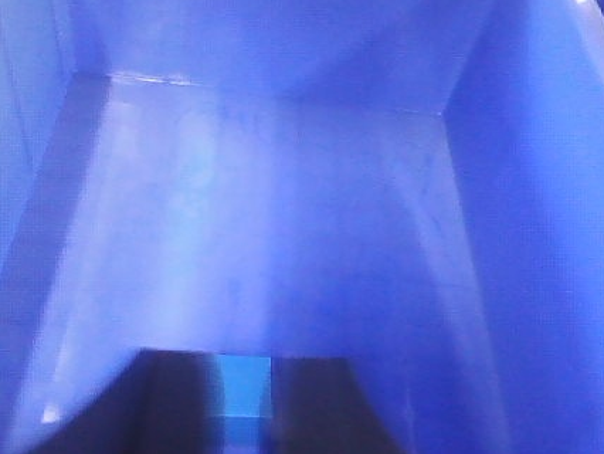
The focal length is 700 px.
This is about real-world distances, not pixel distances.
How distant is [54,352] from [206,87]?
0.26 metres

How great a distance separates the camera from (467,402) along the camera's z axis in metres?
0.42

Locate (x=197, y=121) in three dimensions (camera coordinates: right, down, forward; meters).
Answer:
(-0.081, -0.082, 0.542)

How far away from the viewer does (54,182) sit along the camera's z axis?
47.4 centimetres

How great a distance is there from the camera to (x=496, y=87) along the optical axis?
495 millimetres

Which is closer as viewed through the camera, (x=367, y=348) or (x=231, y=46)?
(x=367, y=348)

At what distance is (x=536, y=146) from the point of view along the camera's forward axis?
16.84 inches

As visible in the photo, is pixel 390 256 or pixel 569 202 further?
pixel 390 256

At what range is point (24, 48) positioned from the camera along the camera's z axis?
432mm

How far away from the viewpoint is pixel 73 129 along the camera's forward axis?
51.2 cm

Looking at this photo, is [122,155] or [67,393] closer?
[67,393]

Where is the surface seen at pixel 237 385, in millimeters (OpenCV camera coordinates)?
(-32, 78, 346)

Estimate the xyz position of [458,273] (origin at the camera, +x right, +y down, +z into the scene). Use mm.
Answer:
(104, 31, 485)

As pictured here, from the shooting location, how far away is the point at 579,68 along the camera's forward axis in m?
0.39

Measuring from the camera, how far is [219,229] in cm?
47.4

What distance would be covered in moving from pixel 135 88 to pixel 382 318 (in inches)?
10.60

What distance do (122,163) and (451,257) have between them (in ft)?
0.79

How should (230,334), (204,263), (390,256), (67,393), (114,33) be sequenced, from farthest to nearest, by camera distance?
(114,33), (390,256), (204,263), (230,334), (67,393)

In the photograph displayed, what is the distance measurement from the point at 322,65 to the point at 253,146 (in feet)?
0.28

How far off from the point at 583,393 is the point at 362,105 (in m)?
0.31

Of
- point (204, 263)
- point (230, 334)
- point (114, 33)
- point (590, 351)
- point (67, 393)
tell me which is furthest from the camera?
point (114, 33)

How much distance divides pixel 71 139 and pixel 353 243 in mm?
218

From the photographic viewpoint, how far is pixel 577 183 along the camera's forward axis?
1.232 ft
